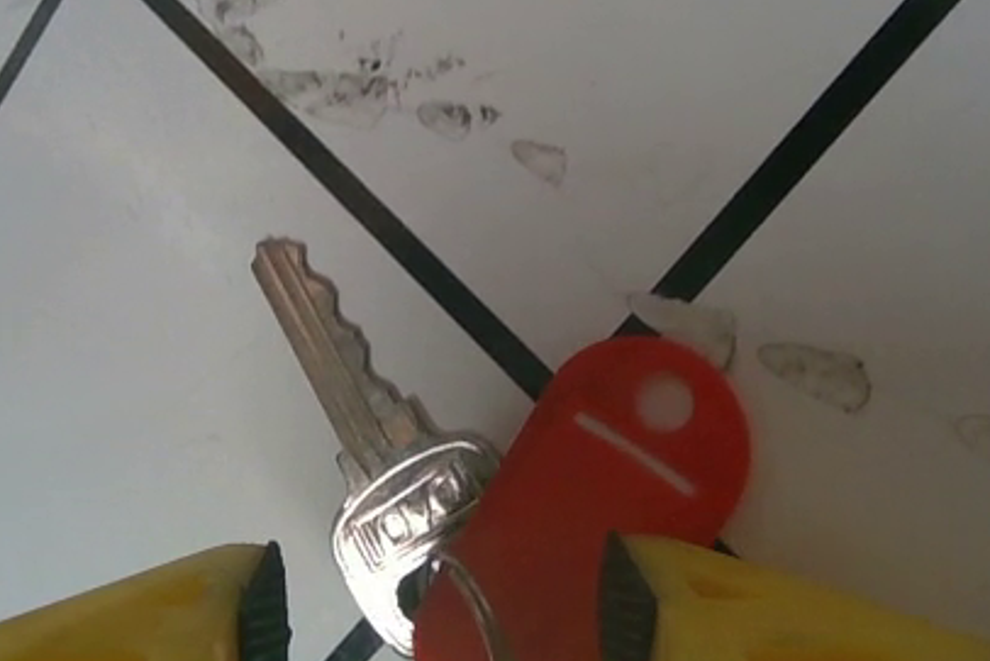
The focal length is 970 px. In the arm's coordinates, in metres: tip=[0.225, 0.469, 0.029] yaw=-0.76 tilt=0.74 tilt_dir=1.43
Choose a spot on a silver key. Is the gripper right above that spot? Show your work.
Silver key: at (345, 384)
Spot straight below the gripper: (491, 566)
Offset right in the image ≈ -0.021 m
Offset up in the image ≈ 0.019 m
Image right, in the arm's axes = (cos(yaw), sin(yaw)) = (cos(-0.76), sin(-0.76)) = (0.725, -0.689)
Image up, in the arm's axes = (-sin(yaw), cos(yaw)) = (0.689, 0.725)
Move = offset right × image right + offset up × image up = -0.021 × (0.725, -0.689) + 0.019 × (0.689, 0.725) = (-0.002, 0.028) m
Target = tip + move = (0.225, 0.469) + (-0.002, 0.028) = (0.223, 0.497) m
Distance to move = √((-0.002)² + 0.028²) = 0.028 m
Lined up (within 0.02 m)? 0.028 ≥ 0.02, so no
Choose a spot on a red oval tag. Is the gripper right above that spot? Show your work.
Red oval tag: at (630, 493)
Spot straight below the gripper: (491, 566)
Offset right in the image ≈ 0.016 m
Offset up in the image ≈ 0.008 m
Image right, in the arm's axes = (cos(yaw), sin(yaw)) = (cos(-0.76), sin(-0.76)) = (0.725, -0.689)
Image up, in the arm's axes = (-sin(yaw), cos(yaw)) = (0.689, 0.725)
Move = offset right × image right + offset up × image up = 0.016 × (0.725, -0.689) + 0.008 × (0.689, 0.725) = (0.017, -0.005) m
Target = tip + move = (0.225, 0.469) + (0.017, -0.005) = (0.242, 0.464) m
Distance to move = √(0.017² + (-0.005)²) = 0.018 m
Lined up (within 0.02 m)? 0.018 < 0.02, so yes
